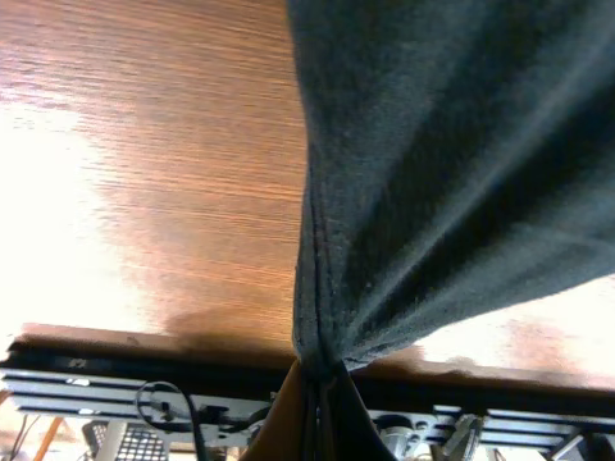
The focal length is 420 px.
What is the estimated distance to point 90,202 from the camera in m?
0.213

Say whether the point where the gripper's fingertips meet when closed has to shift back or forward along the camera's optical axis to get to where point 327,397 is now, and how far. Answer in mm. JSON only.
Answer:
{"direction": "back", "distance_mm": 23}

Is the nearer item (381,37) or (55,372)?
(381,37)

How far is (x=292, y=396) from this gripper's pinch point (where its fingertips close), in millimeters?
24

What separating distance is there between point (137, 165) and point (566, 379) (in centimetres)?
33.1

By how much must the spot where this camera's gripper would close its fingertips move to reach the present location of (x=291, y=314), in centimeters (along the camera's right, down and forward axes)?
(-1.3, 1.9, 16.7)

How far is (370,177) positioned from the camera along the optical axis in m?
0.186

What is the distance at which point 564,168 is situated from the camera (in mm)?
190

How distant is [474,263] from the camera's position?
21.1cm

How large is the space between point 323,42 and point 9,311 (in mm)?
252

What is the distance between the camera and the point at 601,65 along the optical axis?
0.168m

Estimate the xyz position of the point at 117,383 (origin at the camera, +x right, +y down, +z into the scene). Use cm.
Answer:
(-12.7, 10.3, 28.2)

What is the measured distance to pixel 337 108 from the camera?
0.566 ft

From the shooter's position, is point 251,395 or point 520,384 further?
point 520,384

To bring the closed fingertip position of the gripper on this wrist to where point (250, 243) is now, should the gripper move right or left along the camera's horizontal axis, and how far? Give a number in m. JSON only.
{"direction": "left", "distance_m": 0.033}

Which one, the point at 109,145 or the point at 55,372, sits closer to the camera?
the point at 109,145

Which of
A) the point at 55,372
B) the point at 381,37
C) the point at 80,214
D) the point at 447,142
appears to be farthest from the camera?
the point at 55,372

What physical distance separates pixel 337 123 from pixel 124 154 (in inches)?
3.92

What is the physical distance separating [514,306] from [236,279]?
17.3cm

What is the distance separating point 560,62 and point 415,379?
0.232m

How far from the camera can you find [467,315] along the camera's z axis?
0.243 m

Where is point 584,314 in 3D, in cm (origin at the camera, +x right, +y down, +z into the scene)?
(18.0, 5.4, 26.1)

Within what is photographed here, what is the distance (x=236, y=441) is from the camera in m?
0.311

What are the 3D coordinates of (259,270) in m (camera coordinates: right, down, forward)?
(-0.027, 0.023, 0.240)

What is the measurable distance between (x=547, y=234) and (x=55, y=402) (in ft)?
1.092

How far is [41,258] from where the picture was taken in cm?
23.7

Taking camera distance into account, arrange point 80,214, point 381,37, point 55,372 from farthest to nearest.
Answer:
point 55,372
point 80,214
point 381,37
